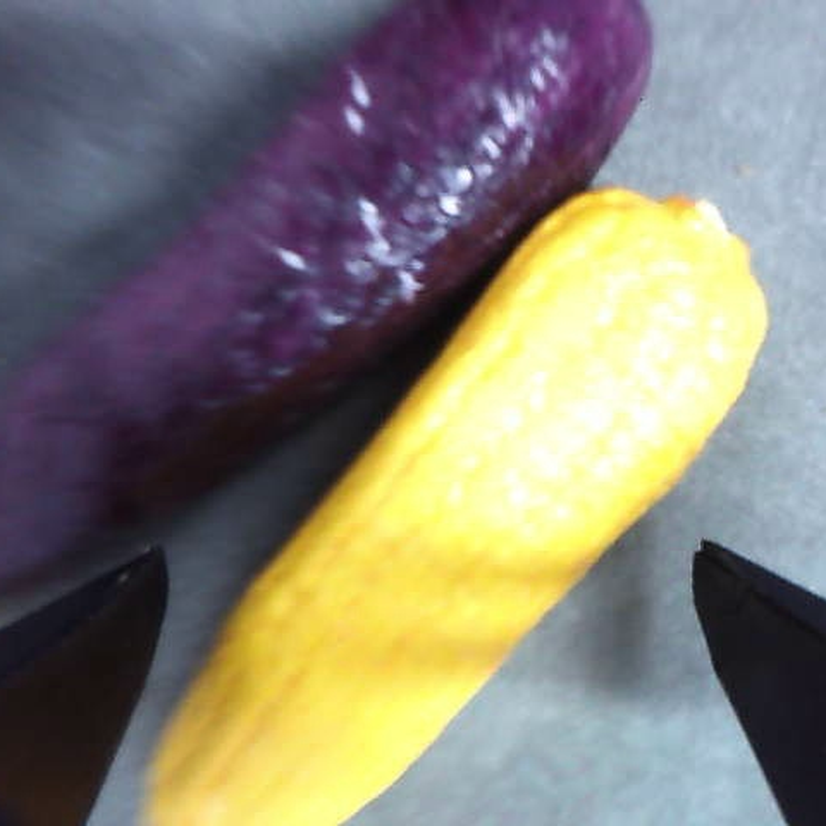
Operator: Which gripper-frame move puts the fingers right at the corn cob at (x=489, y=536)?
Robot: 8 mm right, 17 mm up and 18 mm back.
